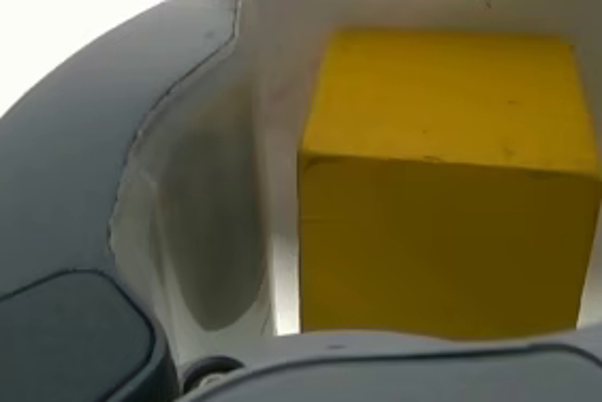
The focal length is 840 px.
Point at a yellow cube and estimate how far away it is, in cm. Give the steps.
Pixel: (449, 184)
Edge pixels: (299, 178), (601, 191)
Apparent span = sqrt((601 - 299)^2 + (191 - 178)^2) = 302 px
Actual span ≈ 3.9 cm
Distance from the camera = focal length * actual span / apparent span = 840 * 3.9 / 302 = 10.8 cm
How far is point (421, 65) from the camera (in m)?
0.133
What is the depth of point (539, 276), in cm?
11.2
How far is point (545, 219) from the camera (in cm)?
10.9
